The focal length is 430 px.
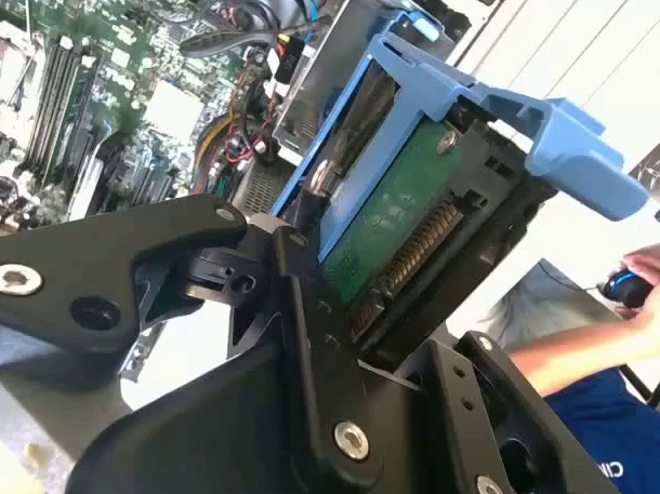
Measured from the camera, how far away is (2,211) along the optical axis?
44.1cm

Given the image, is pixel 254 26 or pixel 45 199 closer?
pixel 254 26

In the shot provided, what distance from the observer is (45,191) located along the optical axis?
43.1 cm

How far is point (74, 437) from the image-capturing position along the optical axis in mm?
60

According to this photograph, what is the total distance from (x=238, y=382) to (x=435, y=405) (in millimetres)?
44

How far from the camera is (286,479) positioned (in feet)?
0.203

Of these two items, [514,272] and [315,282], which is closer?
[315,282]

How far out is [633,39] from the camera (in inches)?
15.76

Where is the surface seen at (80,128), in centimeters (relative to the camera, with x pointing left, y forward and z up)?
(24.0, 40.6, 11.5)

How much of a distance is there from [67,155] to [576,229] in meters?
0.636

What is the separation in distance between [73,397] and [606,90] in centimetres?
50.8

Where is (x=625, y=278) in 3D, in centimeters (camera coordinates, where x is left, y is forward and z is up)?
(-44.5, 64.4, -4.7)

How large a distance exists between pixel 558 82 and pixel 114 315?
470 mm

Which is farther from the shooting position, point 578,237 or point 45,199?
point 578,237

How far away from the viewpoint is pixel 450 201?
0.325 ft

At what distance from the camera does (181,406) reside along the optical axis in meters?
0.063

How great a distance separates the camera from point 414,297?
107 mm

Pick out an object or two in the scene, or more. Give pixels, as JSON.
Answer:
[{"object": "disk", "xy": [395, 222]}]
